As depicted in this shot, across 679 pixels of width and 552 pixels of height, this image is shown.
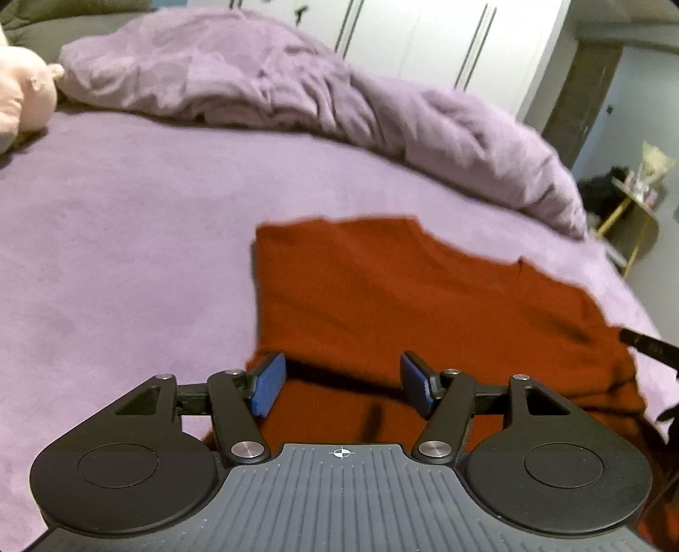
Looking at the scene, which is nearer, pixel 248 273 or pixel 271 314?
pixel 271 314

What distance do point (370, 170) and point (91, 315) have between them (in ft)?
1.467

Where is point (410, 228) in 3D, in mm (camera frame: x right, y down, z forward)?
(77, -58, 346)

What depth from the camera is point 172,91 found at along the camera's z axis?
471 millimetres

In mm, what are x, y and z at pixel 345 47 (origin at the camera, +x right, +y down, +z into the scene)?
(27, -1483, 1626)

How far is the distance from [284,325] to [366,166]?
0.396 m

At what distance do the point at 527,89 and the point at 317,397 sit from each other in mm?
2303

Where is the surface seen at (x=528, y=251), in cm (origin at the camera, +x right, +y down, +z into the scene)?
(29.9, -4.6, 44.2)

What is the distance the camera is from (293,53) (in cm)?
72.4

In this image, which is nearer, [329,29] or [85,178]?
[85,178]

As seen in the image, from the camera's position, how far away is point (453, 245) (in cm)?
38.1

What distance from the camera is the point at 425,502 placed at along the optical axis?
0.149 ft

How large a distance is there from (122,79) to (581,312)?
0.935m

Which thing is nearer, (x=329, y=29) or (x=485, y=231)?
(x=485, y=231)

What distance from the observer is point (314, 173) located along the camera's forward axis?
0.433 m

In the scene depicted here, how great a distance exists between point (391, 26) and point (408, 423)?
2149 millimetres

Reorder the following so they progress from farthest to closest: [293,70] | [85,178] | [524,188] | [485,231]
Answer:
[293,70] → [524,188] → [485,231] → [85,178]

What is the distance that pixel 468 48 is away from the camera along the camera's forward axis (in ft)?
4.884

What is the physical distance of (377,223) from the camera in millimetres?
339

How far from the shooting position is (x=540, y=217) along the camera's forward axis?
55.8 cm

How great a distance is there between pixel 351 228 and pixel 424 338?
151 mm

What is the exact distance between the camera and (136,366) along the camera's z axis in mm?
162

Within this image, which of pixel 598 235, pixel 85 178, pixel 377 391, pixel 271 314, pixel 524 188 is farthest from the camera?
pixel 598 235
